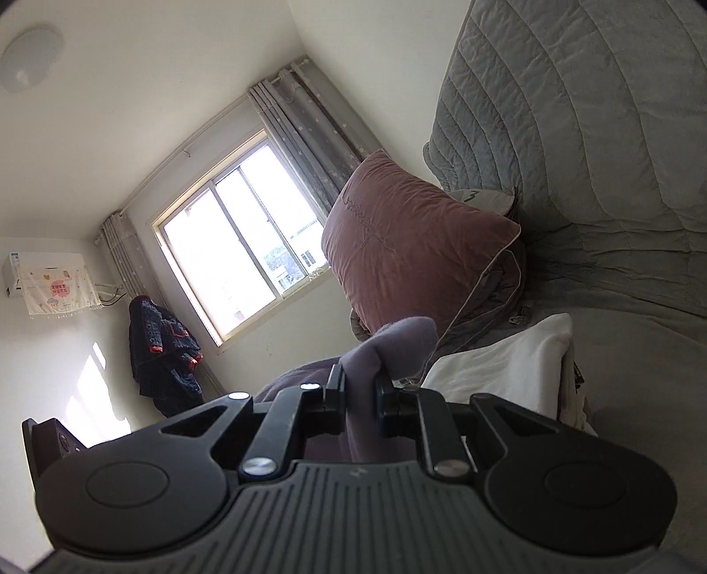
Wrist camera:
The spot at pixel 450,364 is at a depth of 37 centimetres.
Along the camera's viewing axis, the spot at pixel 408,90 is 123 centimetres out.
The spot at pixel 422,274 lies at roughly 62 centimetres from the camera.
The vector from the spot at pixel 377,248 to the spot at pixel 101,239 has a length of 312 centimetres.
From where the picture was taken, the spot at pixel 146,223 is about 258 centimetres away.
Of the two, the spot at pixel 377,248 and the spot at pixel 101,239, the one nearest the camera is the spot at pixel 377,248.
